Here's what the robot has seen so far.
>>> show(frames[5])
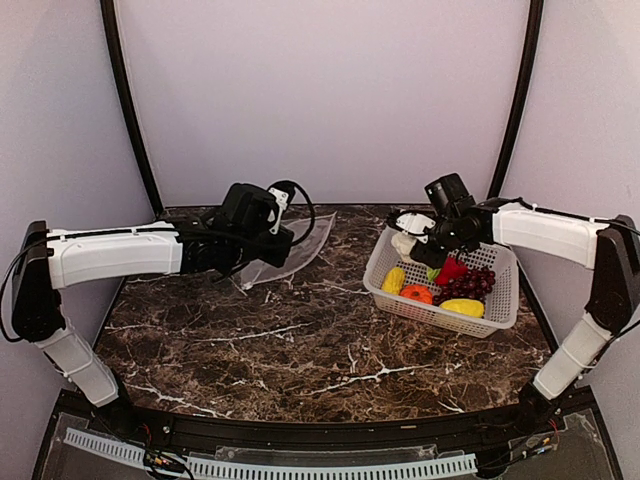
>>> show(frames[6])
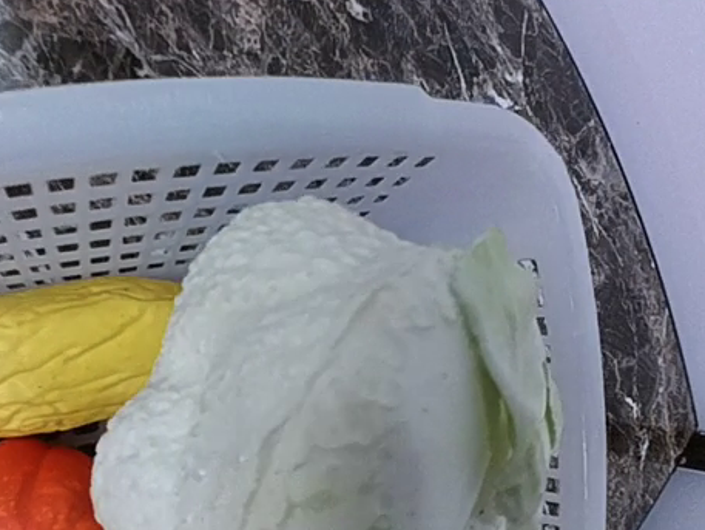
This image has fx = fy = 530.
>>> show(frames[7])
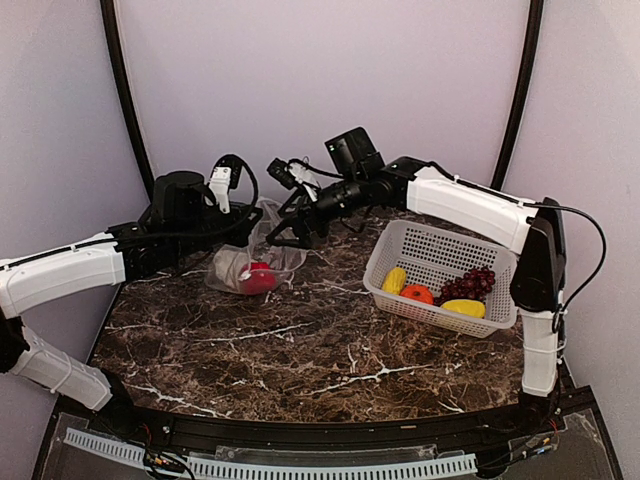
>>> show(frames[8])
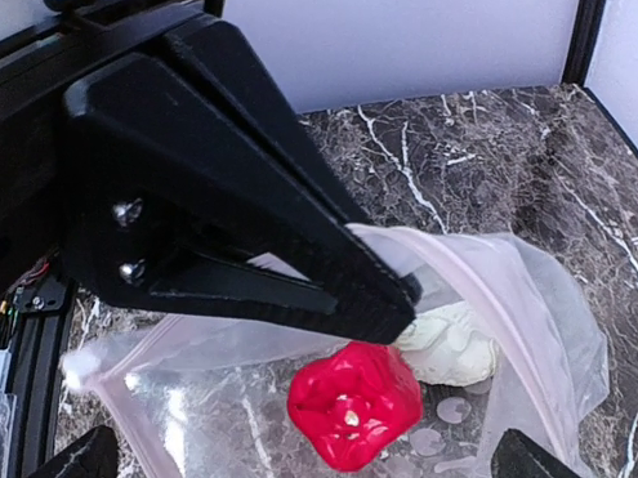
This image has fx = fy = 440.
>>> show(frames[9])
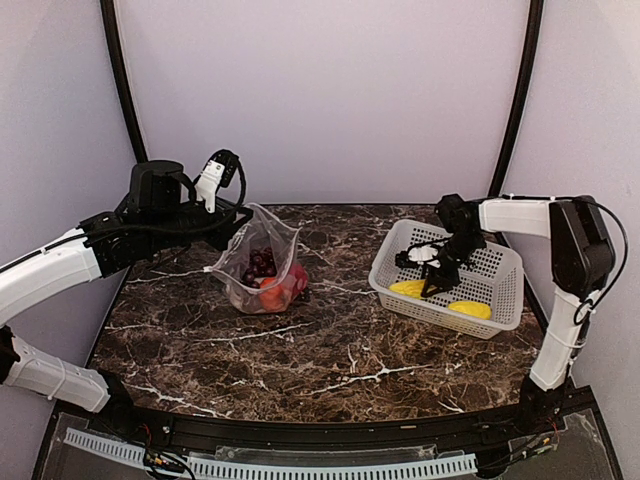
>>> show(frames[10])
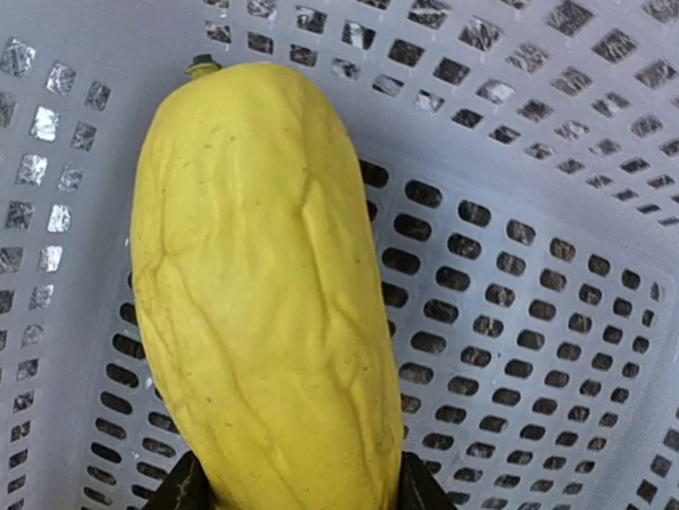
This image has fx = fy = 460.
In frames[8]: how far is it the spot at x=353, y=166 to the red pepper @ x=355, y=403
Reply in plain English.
The real-world distance between the spot at x=353, y=166 and the red pepper @ x=355, y=403 is approximately 33.0 cm.
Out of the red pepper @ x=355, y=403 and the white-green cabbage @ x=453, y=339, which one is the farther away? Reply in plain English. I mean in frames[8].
Comparing how far the red pepper @ x=355, y=403 and the white-green cabbage @ x=453, y=339 are from the camera, the farther is the white-green cabbage.
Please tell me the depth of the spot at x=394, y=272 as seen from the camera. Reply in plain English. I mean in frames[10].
The range from the camera to the spot at x=394, y=272 is 12.2 cm.
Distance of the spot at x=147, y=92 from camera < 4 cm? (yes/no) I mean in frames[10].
No
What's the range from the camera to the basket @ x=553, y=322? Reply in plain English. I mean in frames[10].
Measured from the camera, the basket @ x=553, y=322 is 13.0 cm away.
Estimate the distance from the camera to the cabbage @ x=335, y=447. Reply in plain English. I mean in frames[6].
The depth at the cabbage @ x=335, y=447 is 5.9 cm.
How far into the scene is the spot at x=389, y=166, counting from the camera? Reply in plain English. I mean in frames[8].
From the lens, the spot at x=389, y=166 is about 49.9 cm away.
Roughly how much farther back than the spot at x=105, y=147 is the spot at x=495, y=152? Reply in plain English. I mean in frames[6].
The depth of the spot at x=495, y=152 exceeds that of the spot at x=105, y=147 by 5.8 cm.
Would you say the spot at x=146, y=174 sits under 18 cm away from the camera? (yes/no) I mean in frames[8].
Yes
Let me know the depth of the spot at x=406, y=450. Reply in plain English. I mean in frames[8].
Looking through the camera, the spot at x=406, y=450 is about 31.6 cm away.
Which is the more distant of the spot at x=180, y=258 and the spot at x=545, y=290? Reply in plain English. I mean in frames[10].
Measured from the camera, the farther of the spot at x=180, y=258 and the spot at x=545, y=290 is the spot at x=545, y=290.
